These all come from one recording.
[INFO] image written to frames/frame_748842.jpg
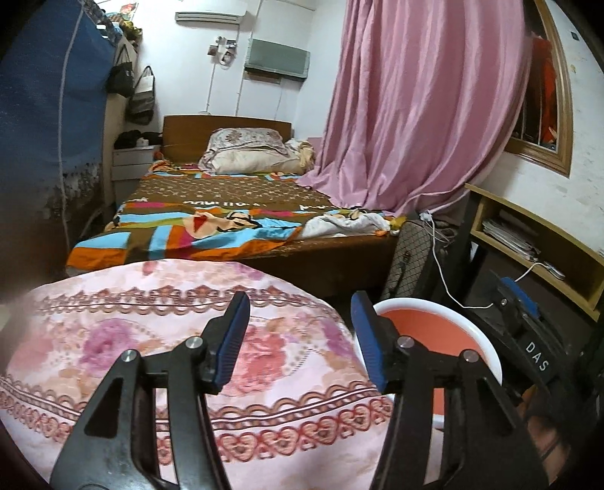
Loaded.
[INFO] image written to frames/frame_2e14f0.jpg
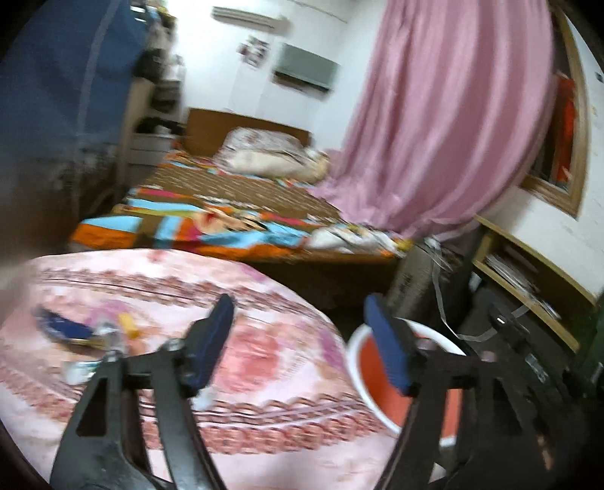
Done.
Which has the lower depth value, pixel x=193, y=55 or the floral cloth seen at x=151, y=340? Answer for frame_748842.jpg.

the floral cloth seen at x=151, y=340

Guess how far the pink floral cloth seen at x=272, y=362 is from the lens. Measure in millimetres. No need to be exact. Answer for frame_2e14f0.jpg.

Close to 212 mm.

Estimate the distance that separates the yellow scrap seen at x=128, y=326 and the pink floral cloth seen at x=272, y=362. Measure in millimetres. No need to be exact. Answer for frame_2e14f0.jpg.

157 mm or so.

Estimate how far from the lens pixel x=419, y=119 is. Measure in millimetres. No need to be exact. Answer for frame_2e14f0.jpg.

Roughly 1020 mm.

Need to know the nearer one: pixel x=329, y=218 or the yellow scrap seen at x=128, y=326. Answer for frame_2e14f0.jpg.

It's the yellow scrap seen at x=128, y=326.

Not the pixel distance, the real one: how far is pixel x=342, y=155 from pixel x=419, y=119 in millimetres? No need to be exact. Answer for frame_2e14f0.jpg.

They're about 683 mm apart.

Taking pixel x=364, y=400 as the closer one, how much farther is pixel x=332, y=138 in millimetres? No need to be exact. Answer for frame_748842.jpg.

Roughly 1347 mm.

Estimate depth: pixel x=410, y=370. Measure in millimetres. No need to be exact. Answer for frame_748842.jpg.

Somewhere near 60 mm.

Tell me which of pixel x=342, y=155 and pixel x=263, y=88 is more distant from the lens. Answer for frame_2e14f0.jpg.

Pixel x=263, y=88 lies farther out.

